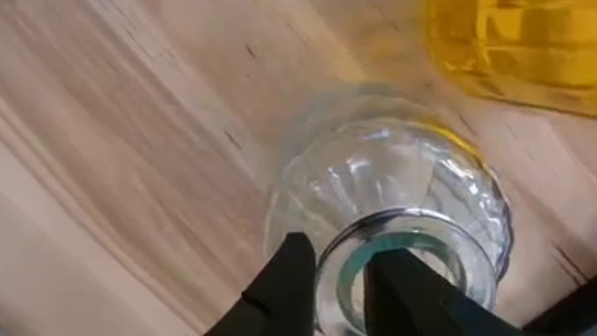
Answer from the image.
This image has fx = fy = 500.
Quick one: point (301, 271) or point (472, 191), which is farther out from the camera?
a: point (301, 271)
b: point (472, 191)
b
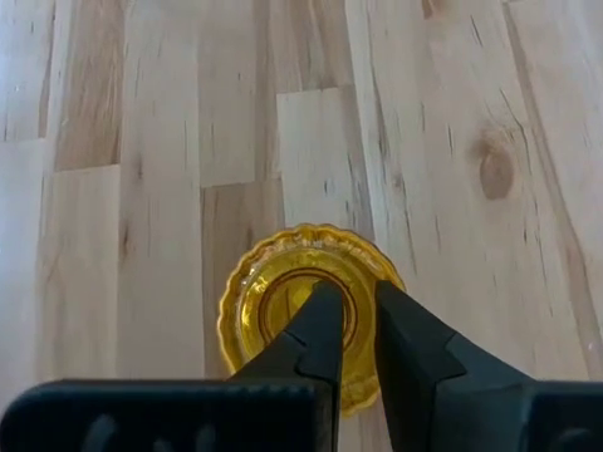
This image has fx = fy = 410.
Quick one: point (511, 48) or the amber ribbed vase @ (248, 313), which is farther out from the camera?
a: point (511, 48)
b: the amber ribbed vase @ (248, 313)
a
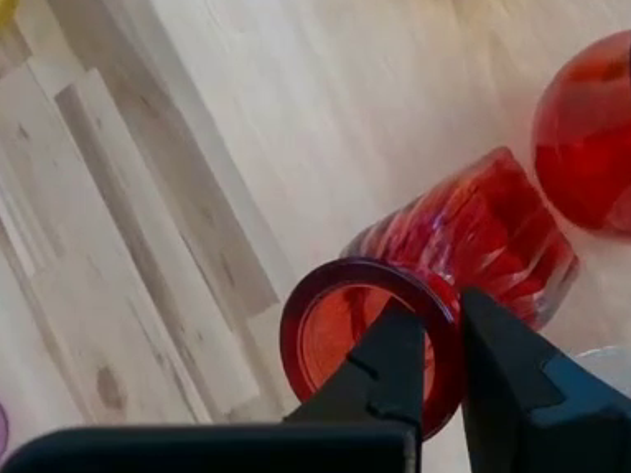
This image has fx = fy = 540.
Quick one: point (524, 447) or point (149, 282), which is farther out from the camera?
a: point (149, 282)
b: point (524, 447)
a
